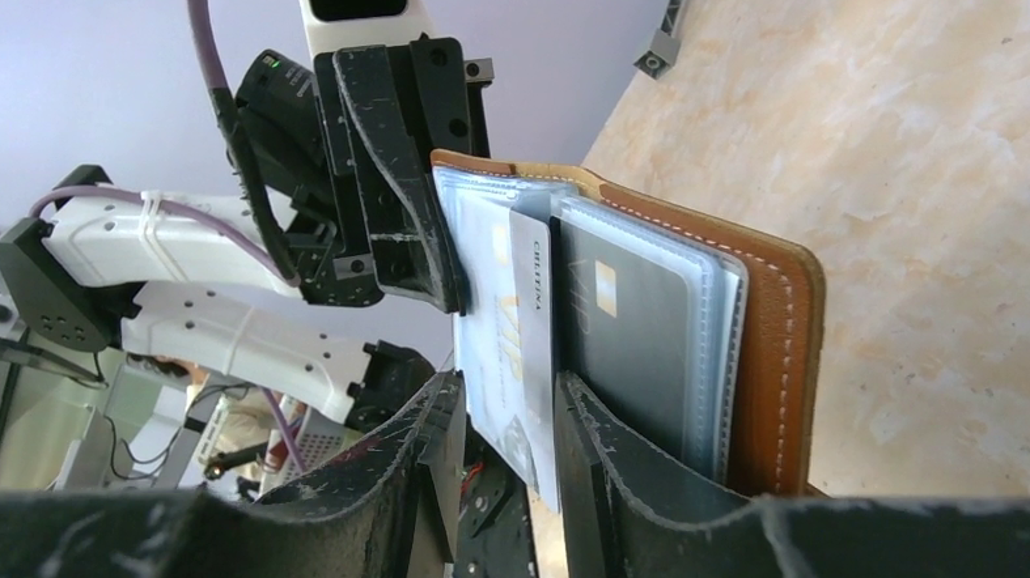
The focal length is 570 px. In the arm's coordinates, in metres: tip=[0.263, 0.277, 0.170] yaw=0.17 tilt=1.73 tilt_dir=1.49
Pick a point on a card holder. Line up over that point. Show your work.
Card holder: at (785, 300)
Where the gripper would land: (895, 565)
Offset right in the image: about 0.068 m, ignoring height (the point only appears left of the landing spot because of the viewpoint)
Offset up in the image: about -0.046 m, ignoring height (the point only appears above the landing spot because of the viewpoint)
Image right, in the arm's axes = (cos(yaw), sin(yaw)) = (cos(0.17), sin(0.17)) = (0.986, 0.169)
Image up, in the arm's axes = (-sin(yaw), cos(yaw)) = (-0.169, 0.986)
Move = offset right * image right + offset up * image up = 0.068 * (0.986, 0.169) + (-0.046) * (-0.169, 0.986) = (0.075, -0.034) m
New position = tip + move = (0.263, 0.277) + (0.075, -0.034) = (0.338, 0.243) m
Distance to move = sqrt(0.075^2 + (-0.034)^2) = 0.082 m
Lined up to begin with (within 0.02 m)? 0.082 >= 0.02, so no
